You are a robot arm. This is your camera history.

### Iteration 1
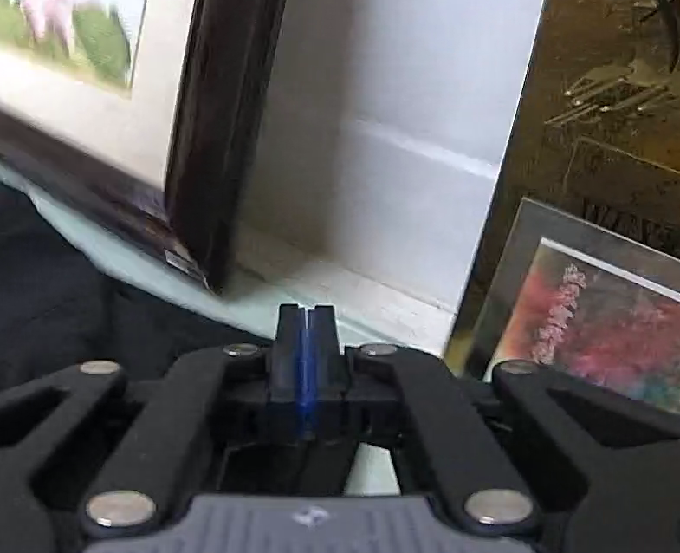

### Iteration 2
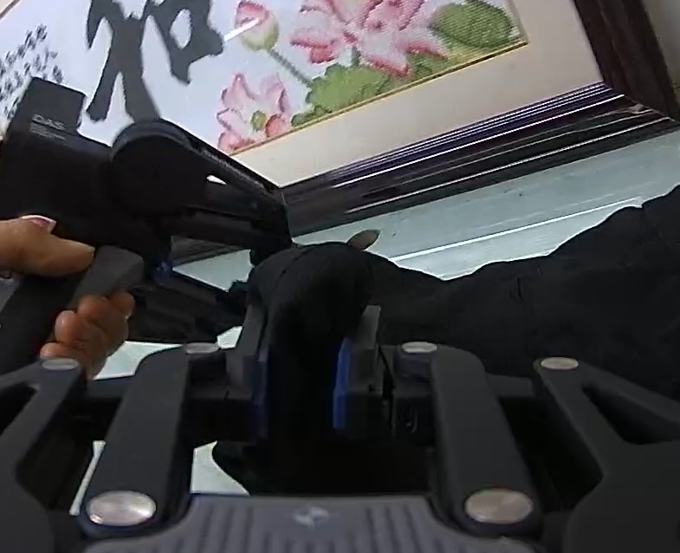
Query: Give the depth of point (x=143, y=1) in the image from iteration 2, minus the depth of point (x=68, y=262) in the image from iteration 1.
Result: 9.6 inches
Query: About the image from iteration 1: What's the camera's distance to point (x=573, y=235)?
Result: About 8.7 inches
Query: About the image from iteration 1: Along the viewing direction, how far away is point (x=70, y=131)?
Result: About 16.4 inches
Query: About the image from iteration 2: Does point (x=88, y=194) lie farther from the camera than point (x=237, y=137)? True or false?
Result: False
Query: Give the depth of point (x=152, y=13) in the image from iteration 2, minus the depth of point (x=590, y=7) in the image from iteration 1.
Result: 14.3 inches
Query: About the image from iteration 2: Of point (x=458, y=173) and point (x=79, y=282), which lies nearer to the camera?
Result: Point (x=79, y=282)
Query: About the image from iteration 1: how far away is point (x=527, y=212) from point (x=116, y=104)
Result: About 11.0 inches
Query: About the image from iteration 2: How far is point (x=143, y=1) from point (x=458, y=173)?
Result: About 14.7 inches
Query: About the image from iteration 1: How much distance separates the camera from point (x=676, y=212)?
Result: About 10.3 inches
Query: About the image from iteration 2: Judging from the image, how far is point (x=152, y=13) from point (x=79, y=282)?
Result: About 18.3 inches
